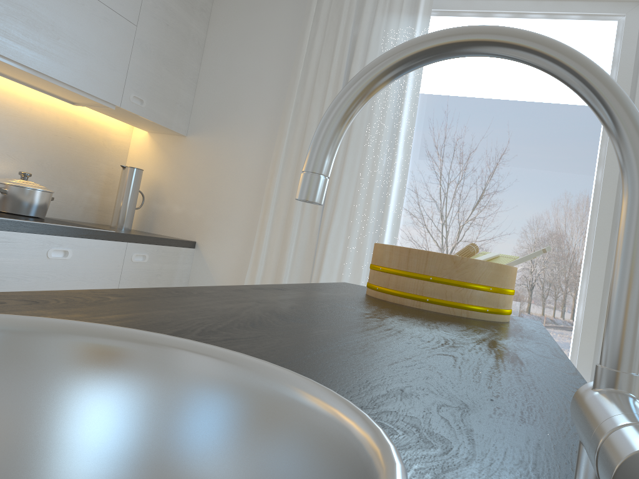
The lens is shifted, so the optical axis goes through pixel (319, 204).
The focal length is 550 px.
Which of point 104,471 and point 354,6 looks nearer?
point 104,471

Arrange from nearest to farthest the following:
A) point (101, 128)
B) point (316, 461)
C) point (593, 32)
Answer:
point (316, 461), point (593, 32), point (101, 128)

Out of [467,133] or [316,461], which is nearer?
[316,461]

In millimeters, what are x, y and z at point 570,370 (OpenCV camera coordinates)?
(334, 221, 735)

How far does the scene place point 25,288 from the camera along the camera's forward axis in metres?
2.09

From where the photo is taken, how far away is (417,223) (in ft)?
9.43

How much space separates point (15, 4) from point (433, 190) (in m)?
2.03

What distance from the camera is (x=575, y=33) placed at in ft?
9.00

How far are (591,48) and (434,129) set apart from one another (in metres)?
0.84

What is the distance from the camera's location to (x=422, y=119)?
9.63 feet

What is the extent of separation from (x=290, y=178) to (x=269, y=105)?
0.47 metres

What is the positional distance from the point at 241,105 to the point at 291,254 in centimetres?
94

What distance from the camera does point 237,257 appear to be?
3077mm

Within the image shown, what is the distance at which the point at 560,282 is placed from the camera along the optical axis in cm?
262

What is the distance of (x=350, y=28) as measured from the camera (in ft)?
9.70

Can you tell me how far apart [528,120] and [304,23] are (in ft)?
4.27

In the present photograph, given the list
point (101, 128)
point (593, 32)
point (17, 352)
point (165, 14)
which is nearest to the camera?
point (17, 352)

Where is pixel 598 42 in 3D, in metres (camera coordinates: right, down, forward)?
(1.36, -0.80, 2.70)

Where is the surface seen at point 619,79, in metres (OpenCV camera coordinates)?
(1.43, -0.59, 2.62)

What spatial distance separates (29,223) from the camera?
2.07 meters

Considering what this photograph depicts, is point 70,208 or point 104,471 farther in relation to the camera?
point 70,208

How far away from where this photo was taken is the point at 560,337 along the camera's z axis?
259 centimetres

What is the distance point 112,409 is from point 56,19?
7.39 ft
